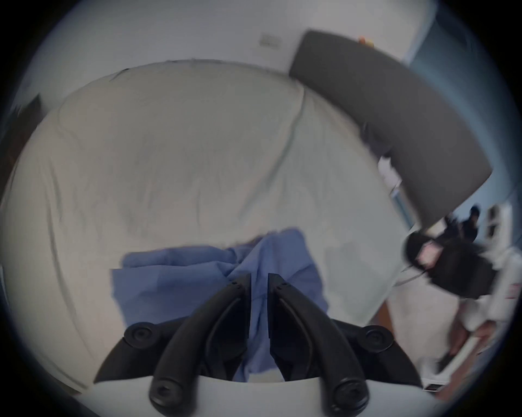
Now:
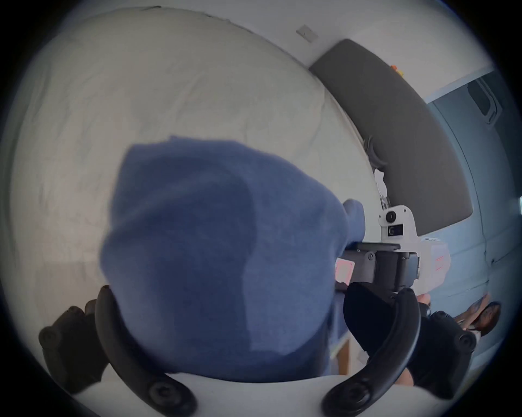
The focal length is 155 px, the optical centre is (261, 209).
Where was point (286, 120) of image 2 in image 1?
[242, 157]
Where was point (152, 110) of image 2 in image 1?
[126, 199]
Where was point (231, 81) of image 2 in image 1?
[185, 139]
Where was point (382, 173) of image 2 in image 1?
[388, 160]
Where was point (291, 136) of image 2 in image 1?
[246, 173]
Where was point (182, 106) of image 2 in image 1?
[145, 187]
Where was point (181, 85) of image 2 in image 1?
[143, 166]
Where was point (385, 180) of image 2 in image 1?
[394, 164]
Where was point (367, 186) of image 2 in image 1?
[365, 183]
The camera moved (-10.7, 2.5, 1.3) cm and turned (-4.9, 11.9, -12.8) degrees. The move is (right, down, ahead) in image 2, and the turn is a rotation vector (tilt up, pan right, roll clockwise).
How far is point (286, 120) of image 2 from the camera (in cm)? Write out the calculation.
Match in image 1: (242, 157)
Lens distortion: too large to triangulate
Depth ≈ 23.5 cm
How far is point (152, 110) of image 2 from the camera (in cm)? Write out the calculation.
Match in image 1: (126, 199)
Lens distortion: too large to triangulate
Depth ≈ 10.6 cm
